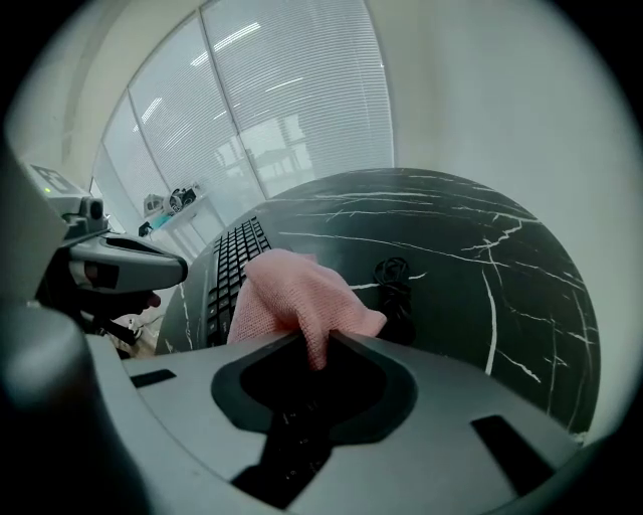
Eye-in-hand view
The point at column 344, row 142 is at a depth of 90.0 cm.
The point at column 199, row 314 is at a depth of 17.6 cm.
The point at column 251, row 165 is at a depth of 104.1 cm.
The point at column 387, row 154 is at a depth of 91.7 cm.
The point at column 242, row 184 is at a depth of 114.9 cm.
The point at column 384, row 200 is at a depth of 29.6 cm.
